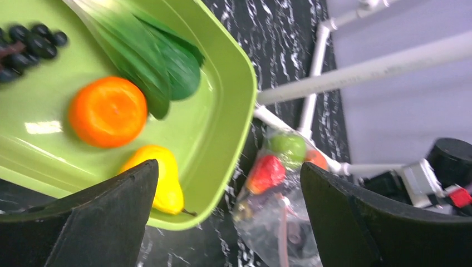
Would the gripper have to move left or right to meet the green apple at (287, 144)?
Right.

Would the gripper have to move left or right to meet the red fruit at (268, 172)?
Right.

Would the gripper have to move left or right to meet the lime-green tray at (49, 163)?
Left.

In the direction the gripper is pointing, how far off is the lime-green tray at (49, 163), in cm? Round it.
6 centimeters.

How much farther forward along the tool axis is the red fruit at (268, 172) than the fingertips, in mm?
139 millimeters.

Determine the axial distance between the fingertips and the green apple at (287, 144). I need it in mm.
192 millimeters.

